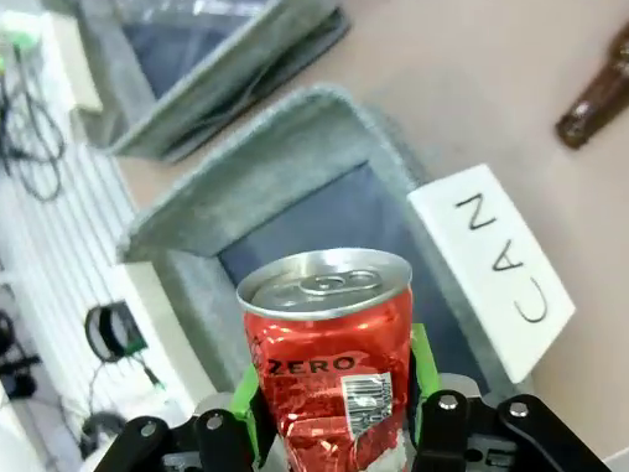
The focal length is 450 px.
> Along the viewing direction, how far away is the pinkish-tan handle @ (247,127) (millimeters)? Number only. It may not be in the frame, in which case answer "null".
null
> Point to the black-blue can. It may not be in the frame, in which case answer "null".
null
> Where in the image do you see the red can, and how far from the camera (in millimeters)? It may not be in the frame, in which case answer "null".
(329,348), 110 millimeters
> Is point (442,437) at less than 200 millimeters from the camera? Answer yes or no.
yes
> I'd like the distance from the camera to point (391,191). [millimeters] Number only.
341
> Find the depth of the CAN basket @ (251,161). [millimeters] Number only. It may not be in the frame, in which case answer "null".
328
